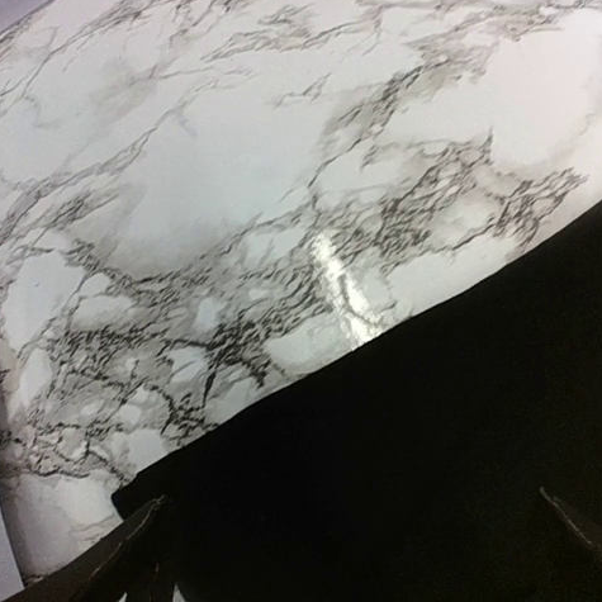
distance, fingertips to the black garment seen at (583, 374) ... 0.134 m
